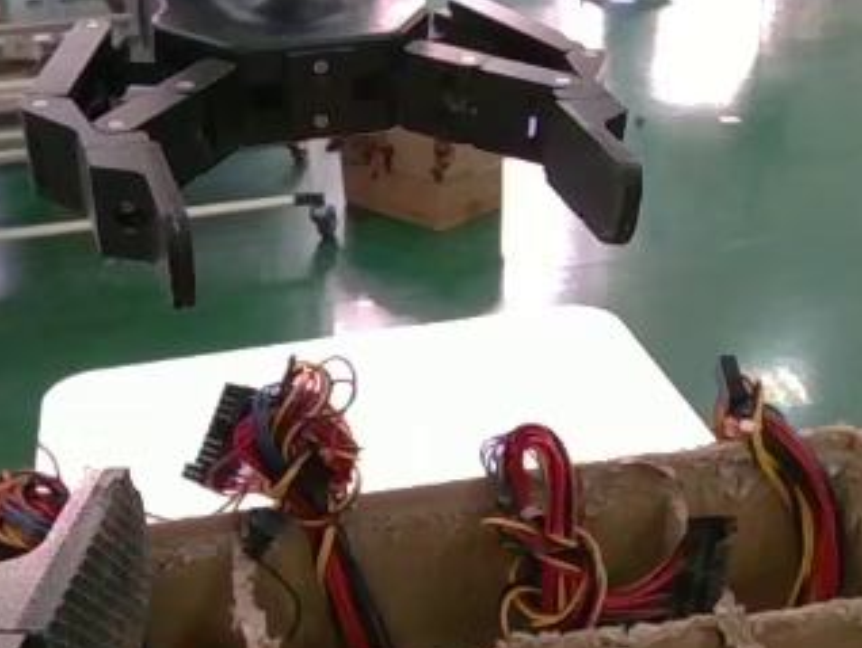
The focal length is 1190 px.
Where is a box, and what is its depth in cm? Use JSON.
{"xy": [421, 180], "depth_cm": 340.6}
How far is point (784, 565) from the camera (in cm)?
54.9
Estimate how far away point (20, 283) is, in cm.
321.9
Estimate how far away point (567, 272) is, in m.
3.190
